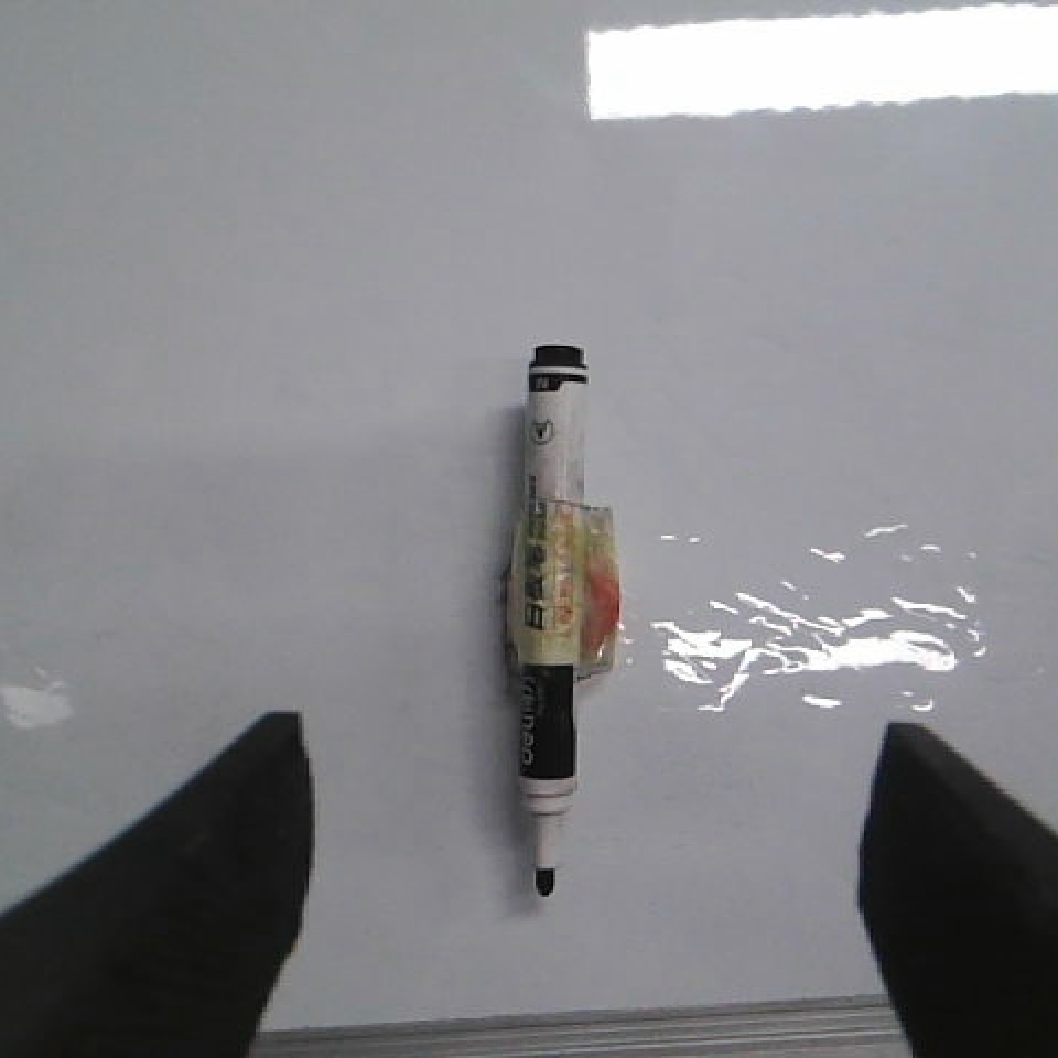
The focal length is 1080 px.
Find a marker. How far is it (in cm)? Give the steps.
Position in the image: (554, 468)
Edges: (546, 896), (556, 347)
Apparent size = sqrt((556 - 546)^2 + (896 - 347)^2) = 549 px
Real size ≈ 13.7 cm
Depth = focal length * real size / apparent size = 1080 * 13.7 / 549 = 27.0 cm
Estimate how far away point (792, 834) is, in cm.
29.1
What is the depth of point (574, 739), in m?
0.271
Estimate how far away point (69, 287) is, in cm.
29.2
